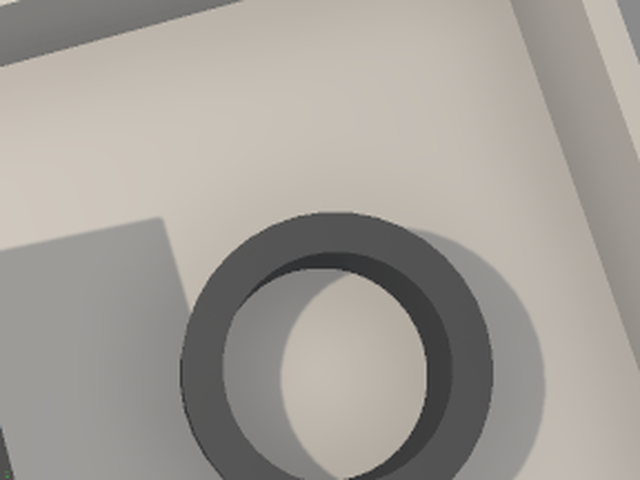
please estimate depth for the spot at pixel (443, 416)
488 millimetres, roughly.
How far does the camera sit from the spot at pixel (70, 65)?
Looks like 539 millimetres.
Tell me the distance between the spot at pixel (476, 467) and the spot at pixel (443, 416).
55 millimetres
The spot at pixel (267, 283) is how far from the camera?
Approximately 536 millimetres.
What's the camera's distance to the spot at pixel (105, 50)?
It's 541 millimetres away.
